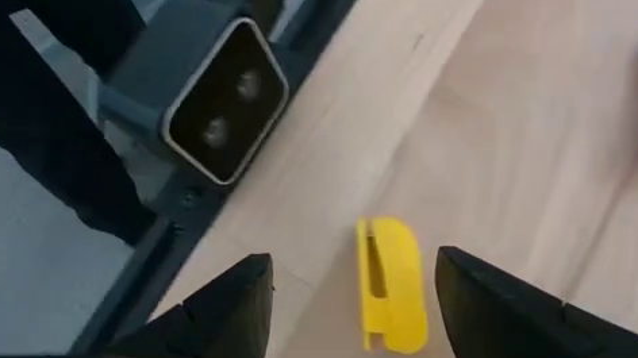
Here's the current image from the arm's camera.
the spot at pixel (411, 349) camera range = 0.118 m
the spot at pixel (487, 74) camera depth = 0.156 m
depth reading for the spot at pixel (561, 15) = 0.158 m
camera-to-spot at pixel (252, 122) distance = 0.141 m
